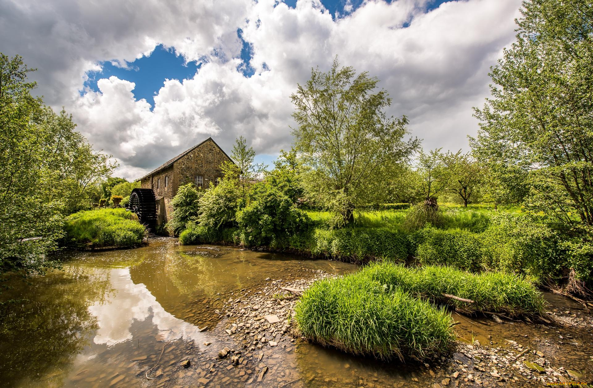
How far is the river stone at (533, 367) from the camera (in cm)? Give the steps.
Edges: (523, 363), (544, 370)
True size ~ 36.8 cm
Apparent size = sqrt((544 - 523)**2 + (370 - 363)**2) = 22 px
Focal length ~ 210 px
Distance from the camera = focal length * true size / apparent size = 210 * 36.8 / 22 = 351.3 cm
